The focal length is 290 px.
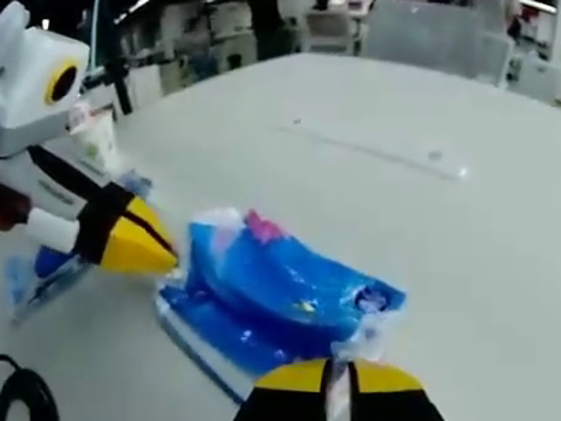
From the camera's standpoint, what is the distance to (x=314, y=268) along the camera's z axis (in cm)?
17.7

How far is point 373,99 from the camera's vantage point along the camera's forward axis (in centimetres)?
46.5

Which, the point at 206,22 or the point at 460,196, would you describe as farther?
the point at 206,22

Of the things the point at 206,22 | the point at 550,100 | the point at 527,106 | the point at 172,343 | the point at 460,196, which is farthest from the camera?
the point at 206,22

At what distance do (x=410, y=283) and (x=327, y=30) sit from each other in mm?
3033

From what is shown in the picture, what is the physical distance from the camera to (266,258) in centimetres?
18.8

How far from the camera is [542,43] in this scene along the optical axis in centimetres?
270.3

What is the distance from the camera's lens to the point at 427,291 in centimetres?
16.3

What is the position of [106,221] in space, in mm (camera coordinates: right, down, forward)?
(-102, 4, 147)

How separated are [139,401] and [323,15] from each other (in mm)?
3136

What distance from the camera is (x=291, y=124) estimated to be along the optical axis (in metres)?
0.403

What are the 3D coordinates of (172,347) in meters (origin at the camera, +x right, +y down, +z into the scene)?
(-0.072, 0.083, 0.160)

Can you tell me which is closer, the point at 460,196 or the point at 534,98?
the point at 460,196

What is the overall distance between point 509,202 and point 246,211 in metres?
0.250

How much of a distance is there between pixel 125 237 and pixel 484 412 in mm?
217

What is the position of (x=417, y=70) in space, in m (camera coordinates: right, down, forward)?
(0.357, -0.397, 0.672)

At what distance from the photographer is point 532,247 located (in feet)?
0.554

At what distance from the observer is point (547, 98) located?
5.470 ft

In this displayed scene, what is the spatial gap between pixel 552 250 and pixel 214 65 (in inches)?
201.36

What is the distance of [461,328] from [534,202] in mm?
184

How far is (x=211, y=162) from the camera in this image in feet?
1.124

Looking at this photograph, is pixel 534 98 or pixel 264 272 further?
pixel 534 98

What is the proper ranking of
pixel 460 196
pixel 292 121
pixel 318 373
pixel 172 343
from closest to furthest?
1. pixel 318 373
2. pixel 172 343
3. pixel 460 196
4. pixel 292 121
